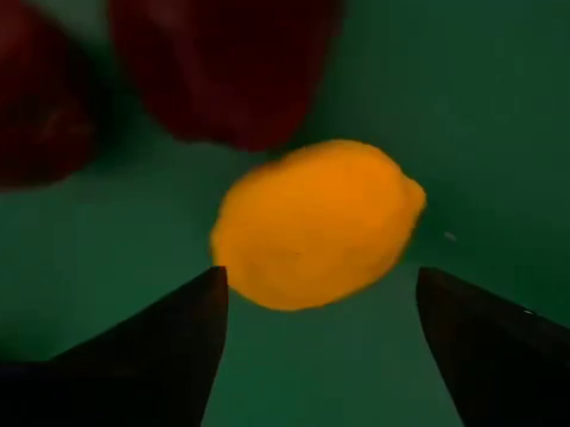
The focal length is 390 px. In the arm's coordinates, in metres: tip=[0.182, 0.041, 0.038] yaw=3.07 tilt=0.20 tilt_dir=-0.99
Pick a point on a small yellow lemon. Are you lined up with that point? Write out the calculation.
Small yellow lemon: pixel (316, 225)
Going straight down, the gripper lands at: (327, 270)
Gap right in the image ≈ -0.003 m
Gap up in the image ≈ 0.014 m
Image right, in the arm's axes = (cos(yaw), sin(yaw)) = (cos(3.07), sin(3.07)) = (-0.997, 0.072)
Image up, in the arm's axes = (-sin(yaw), cos(yaw)) = (-0.072, -0.997)
Move = gap right * image right + gap up * image up = -0.003 * (-0.997, 0.072) + 0.014 * (-0.072, -0.997) = (0.002, -0.014) m
Goal = tip + move = (0.182, 0.041) + (0.002, -0.014) = (0.184, 0.027) m
Length of the move = sqrt(0.002^2 + (-0.014)^2) = 0.014 m
Lined up (within 0.02 m)? 0.014 < 0.02, so yes
